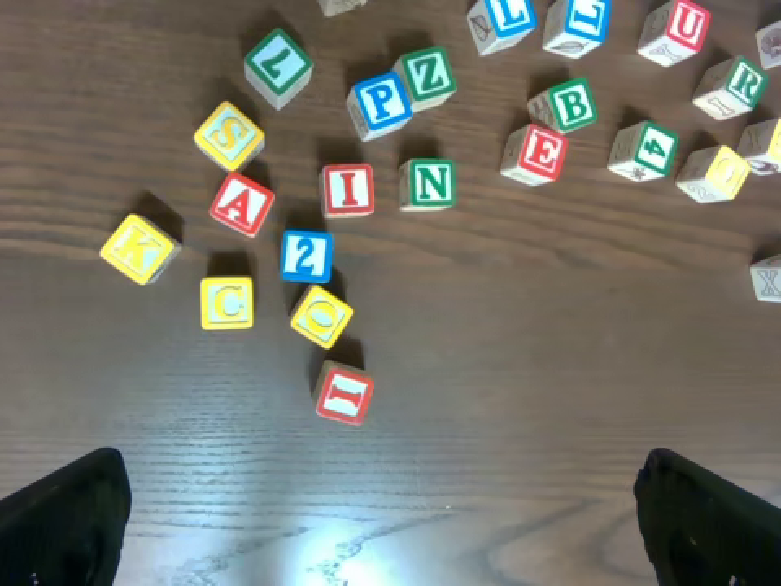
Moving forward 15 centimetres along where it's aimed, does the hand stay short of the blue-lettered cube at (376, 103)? yep
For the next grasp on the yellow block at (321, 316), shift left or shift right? The answer is left.
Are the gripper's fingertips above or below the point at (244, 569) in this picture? The gripper's fingertips appear above the point at (244, 569) in the picture.
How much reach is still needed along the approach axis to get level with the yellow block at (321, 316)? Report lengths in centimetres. 21.3 centimetres from the fingertips.
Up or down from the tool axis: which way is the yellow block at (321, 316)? For pointing at the yellow block at (321, 316), the required vertical shift in the tool frame is down.
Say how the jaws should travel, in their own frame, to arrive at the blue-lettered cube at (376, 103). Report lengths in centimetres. Shift 0.1 centimetres left, 3.5 centimetres up and 26.9 centimetres forward.
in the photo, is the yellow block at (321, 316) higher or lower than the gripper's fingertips In the photo, the yellow block at (321, 316) appears higher than the gripper's fingertips.
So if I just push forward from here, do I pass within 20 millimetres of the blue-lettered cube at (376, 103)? nope
